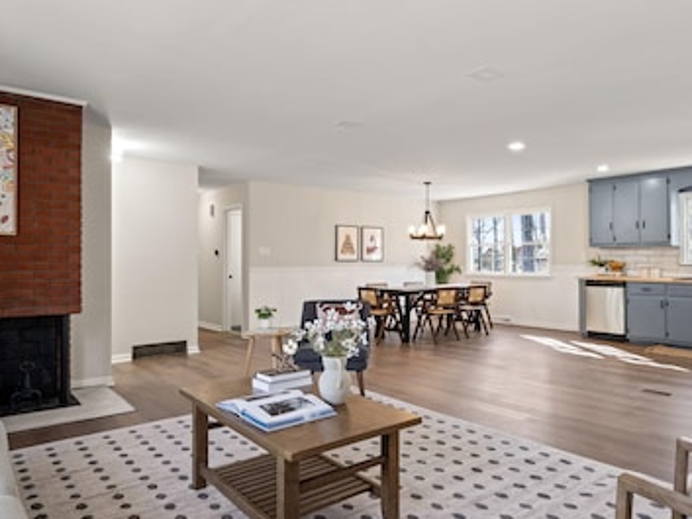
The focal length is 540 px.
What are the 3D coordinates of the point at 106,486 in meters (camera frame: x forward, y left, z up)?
(3.04, 1.21, -1.19)

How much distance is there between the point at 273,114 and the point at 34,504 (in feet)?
10.6

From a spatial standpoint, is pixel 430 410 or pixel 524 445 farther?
pixel 430 410

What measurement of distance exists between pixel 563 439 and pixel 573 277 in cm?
566

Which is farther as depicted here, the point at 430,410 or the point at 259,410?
the point at 430,410

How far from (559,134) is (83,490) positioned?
4742 mm

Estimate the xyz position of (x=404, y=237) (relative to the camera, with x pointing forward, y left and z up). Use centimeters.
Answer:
(1036, -120, 42)

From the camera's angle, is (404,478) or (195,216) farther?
(195,216)

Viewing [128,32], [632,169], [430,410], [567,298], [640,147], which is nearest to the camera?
[128,32]

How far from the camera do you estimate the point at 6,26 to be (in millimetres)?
3261

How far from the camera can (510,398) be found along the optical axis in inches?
174

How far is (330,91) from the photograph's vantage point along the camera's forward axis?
13.5 ft

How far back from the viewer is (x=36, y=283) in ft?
14.9

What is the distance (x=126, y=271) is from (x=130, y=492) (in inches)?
165

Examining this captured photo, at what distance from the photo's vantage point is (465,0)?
8.54 feet

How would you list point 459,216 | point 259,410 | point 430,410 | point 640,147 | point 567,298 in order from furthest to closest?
point 459,216
point 567,298
point 640,147
point 430,410
point 259,410

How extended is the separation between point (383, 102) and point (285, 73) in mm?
921

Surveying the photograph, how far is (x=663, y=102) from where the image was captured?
398 centimetres

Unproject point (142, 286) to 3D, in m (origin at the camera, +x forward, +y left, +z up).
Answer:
(6.83, 2.34, -0.32)

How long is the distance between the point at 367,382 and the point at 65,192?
299cm

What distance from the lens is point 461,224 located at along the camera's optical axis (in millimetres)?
10427

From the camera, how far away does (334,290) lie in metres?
9.57

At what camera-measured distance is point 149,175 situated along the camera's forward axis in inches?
270
